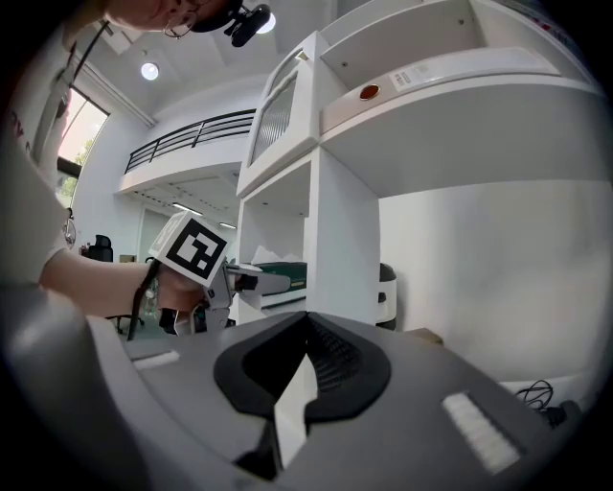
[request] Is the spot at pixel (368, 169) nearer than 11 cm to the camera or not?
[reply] No.
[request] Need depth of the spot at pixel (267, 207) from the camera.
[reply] About 40.5 cm.
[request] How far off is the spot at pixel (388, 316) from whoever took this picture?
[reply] About 88.2 cm.
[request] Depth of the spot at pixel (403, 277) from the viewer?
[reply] About 100.7 cm.
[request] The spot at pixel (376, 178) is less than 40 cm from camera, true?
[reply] Yes.
